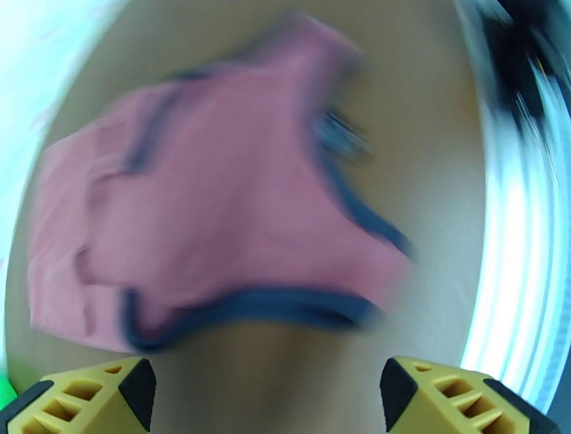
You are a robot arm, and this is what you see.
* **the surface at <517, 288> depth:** 7 inches
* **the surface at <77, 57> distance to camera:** 18 inches
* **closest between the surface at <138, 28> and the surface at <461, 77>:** the surface at <461, 77>
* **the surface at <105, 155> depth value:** 13 inches
